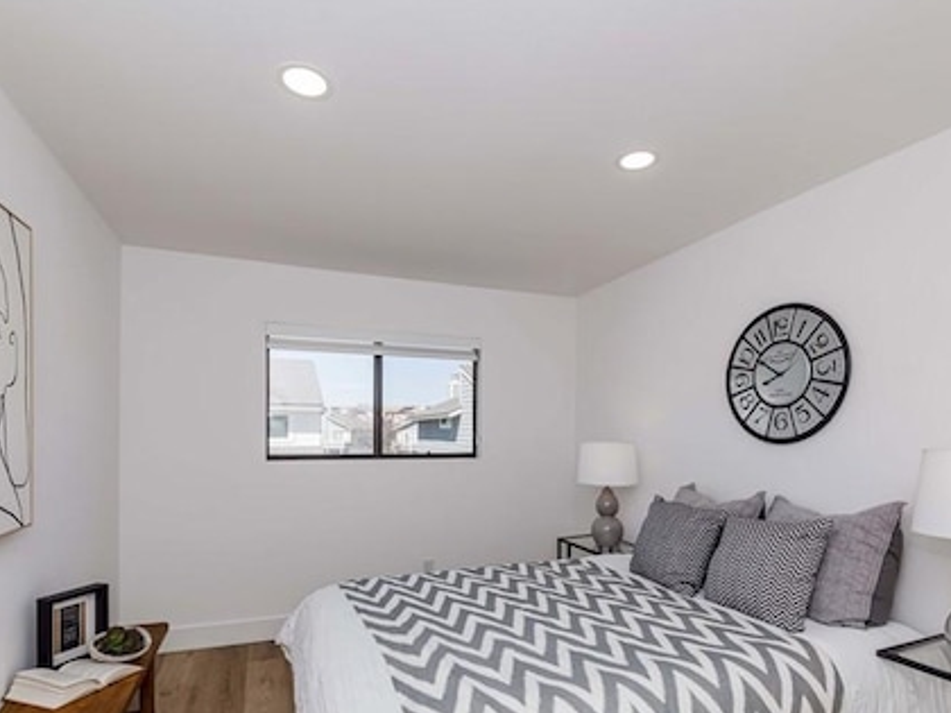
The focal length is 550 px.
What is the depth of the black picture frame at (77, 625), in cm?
201.6
